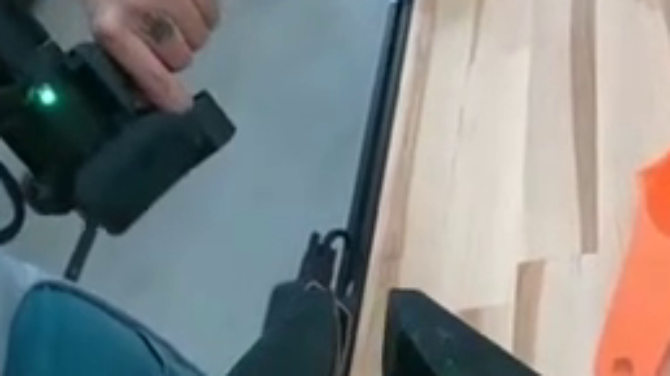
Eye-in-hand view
- If you measured straight from the spot at (403, 45) to the spot at (559, 58) with a ruler, what would you get? Roughly is fine. Don't use digits.
- One hundred thirty-eight millimetres
- Depth of the spot at (668, 356) from the viewer? Roughly is fine. Don't use digits.
- Four hundred three millimetres
- For this image, determine the depth of the spot at (92, 252). Roughly is fine. Don't use digits.
- Two thousand two hundred seventy-eight millimetres
